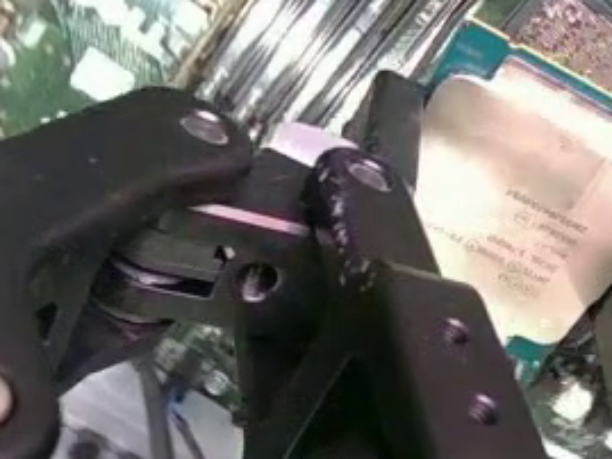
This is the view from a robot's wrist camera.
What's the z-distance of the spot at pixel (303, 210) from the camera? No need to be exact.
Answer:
0.11 metres
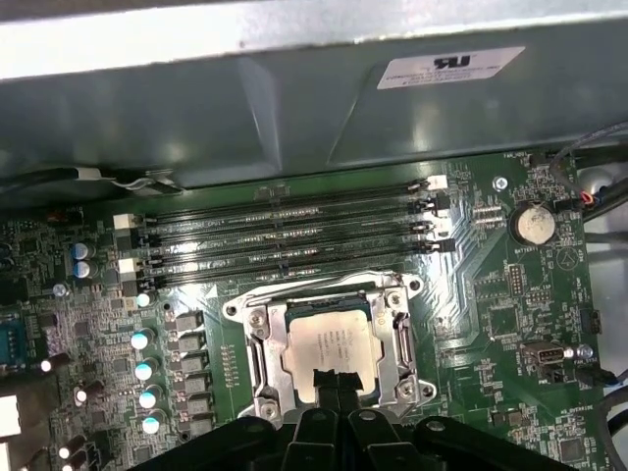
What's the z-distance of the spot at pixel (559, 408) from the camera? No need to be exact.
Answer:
0.21 metres
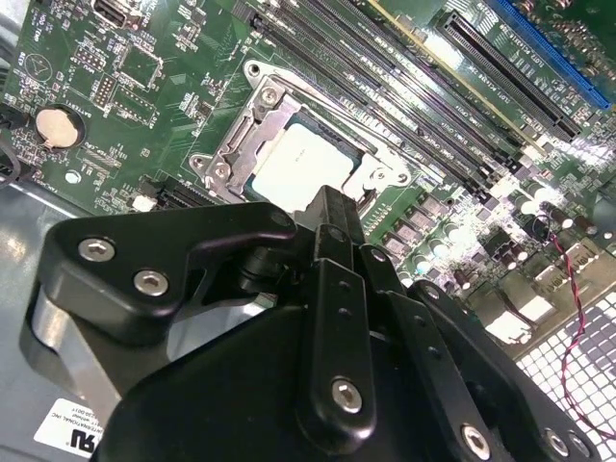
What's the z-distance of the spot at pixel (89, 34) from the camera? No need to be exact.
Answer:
0.18 metres
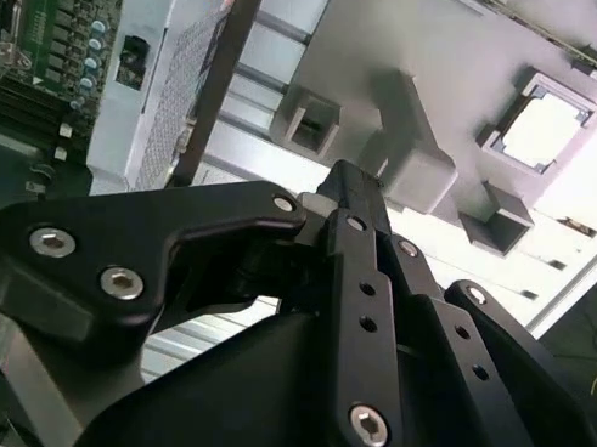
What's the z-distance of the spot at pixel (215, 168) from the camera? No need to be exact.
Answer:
0.39 metres
